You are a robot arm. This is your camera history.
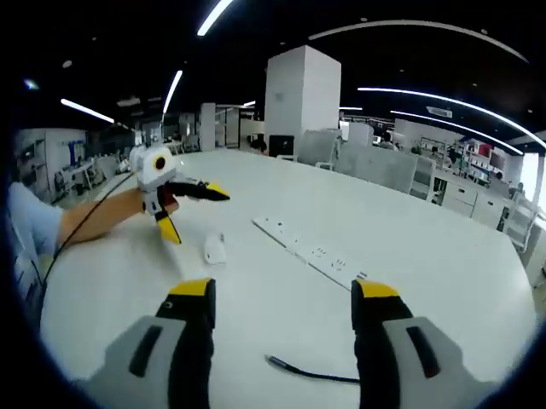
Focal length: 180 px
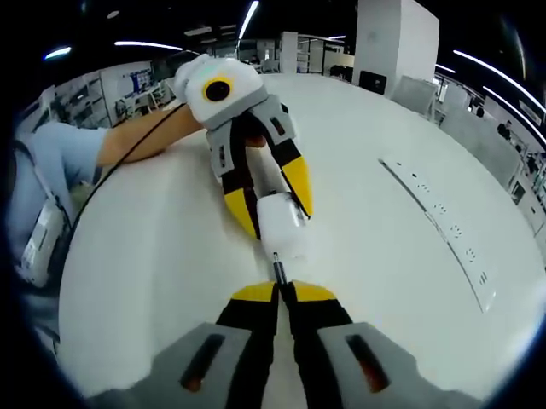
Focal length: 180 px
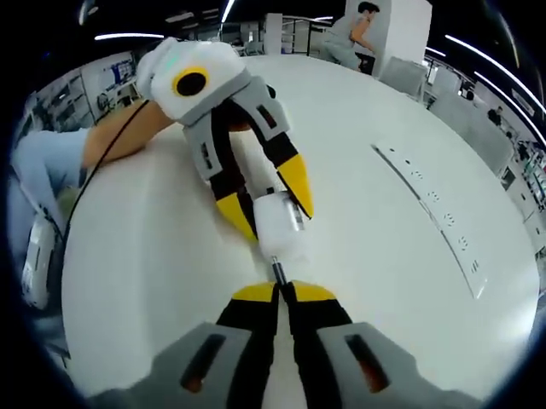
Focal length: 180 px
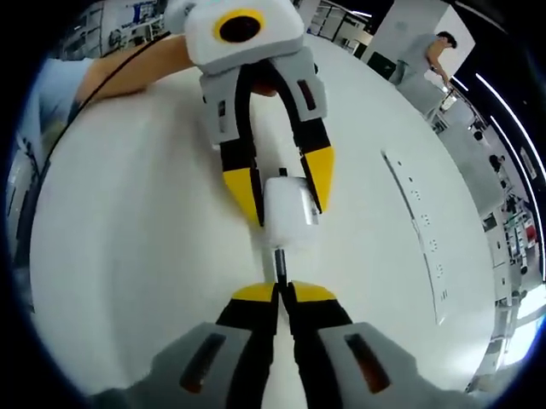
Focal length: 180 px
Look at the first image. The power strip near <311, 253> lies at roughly 30 centimeters from the camera.
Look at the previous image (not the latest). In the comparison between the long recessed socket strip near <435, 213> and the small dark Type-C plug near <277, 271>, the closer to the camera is the small dark Type-C plug.
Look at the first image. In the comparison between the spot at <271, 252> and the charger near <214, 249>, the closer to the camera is the charger near <214, 249>.
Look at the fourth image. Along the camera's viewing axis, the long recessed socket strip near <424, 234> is 20 centimeters out.
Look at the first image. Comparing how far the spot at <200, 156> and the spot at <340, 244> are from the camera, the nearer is the spot at <340, 244>.
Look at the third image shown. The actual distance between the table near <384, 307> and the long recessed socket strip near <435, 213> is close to 15 centimeters.
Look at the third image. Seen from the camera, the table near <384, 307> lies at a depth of 12 centimeters.
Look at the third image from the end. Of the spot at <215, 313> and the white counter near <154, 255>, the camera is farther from the white counter near <154, 255>.
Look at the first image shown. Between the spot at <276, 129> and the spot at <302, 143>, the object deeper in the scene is the spot at <276, 129>.
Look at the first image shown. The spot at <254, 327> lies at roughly 17 centimeters from the camera.
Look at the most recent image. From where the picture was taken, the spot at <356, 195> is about 19 centimeters away.
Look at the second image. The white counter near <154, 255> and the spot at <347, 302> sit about 19 centimeters from each other.
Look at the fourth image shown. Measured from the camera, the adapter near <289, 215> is 12 centimeters away.
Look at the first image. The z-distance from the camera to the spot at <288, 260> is 28 centimeters.
